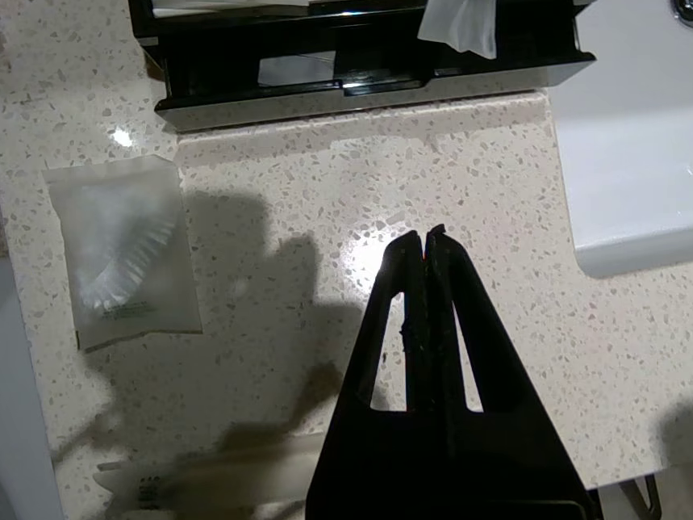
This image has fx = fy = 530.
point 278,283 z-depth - 30 cm
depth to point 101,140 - 29 cm
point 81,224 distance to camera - 28 cm
